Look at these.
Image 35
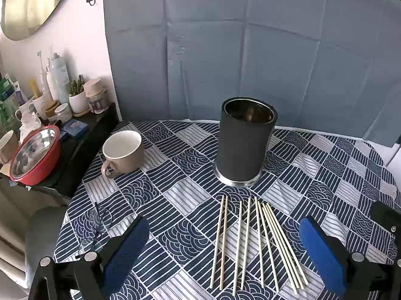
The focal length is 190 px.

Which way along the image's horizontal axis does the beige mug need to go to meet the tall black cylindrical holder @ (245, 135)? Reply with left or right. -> right
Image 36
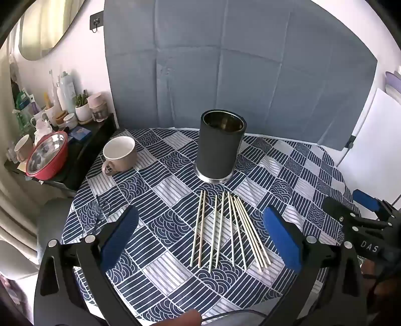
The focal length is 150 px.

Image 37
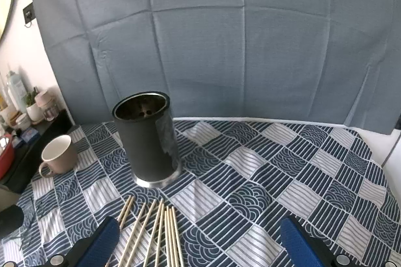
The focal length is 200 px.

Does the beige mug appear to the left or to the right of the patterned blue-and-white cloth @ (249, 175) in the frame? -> left
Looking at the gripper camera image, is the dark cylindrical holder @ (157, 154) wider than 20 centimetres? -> nope
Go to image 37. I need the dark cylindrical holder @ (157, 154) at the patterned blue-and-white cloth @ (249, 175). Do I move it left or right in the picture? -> right
